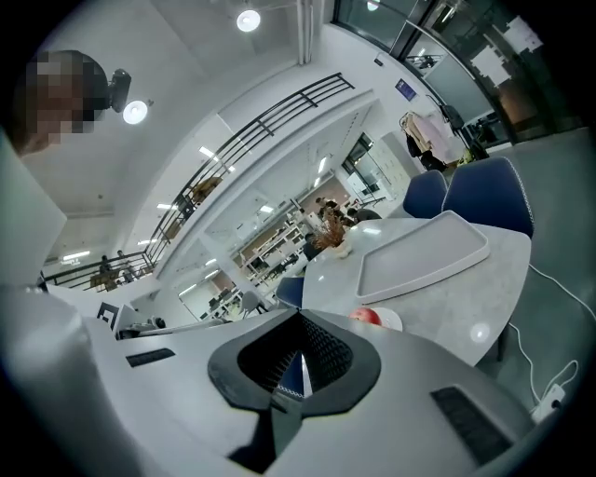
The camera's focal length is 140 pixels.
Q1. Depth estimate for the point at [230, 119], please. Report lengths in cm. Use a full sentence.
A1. The camera is separated from the point at [230, 119] by 276.3 cm.

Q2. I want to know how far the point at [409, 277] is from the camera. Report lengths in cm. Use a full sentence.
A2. From the viewpoint of this photo, the point at [409, 277] is 32.6 cm away.

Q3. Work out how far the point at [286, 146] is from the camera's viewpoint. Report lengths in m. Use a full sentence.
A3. Seen from the camera, the point at [286, 146] lies at a depth of 2.532 m.

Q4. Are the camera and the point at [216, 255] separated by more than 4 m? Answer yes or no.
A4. no

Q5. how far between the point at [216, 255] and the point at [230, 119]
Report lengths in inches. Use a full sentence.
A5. The point at [230, 119] lies at a distance from the point at [216, 255] of about 137.5 in.

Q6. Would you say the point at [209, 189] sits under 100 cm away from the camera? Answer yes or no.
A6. no

